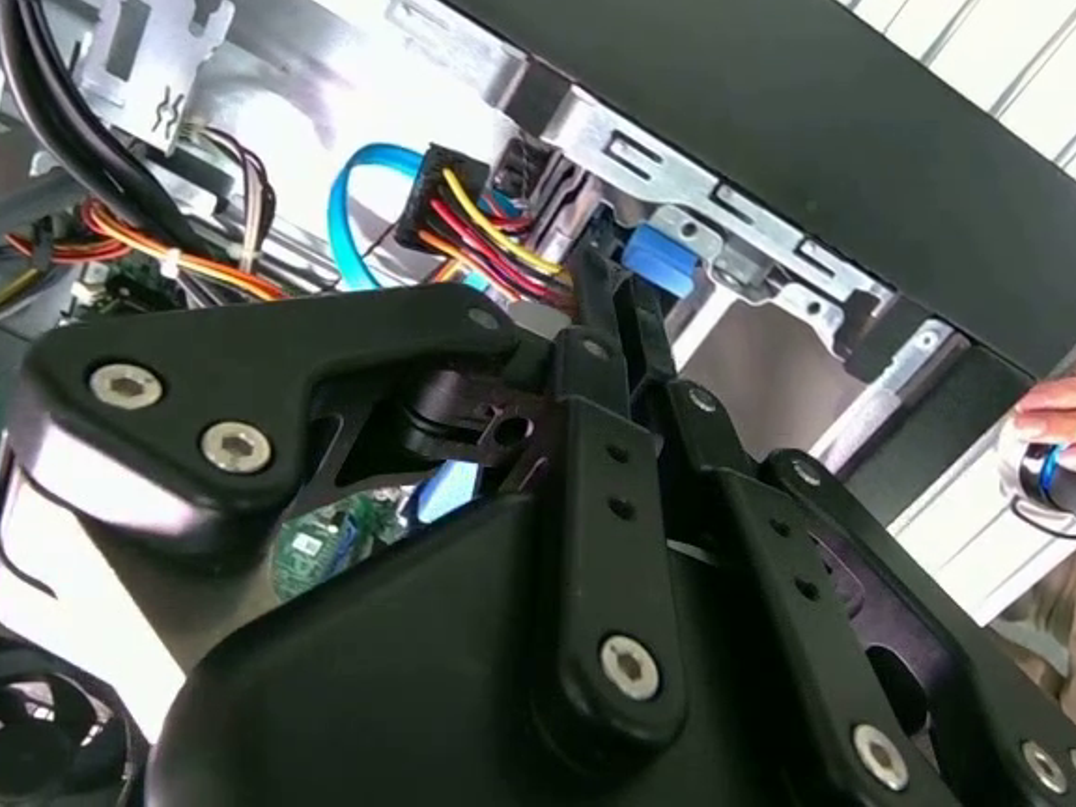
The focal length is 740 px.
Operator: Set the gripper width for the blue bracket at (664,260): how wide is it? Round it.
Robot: 1 cm
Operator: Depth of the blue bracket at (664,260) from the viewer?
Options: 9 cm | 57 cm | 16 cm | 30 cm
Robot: 16 cm
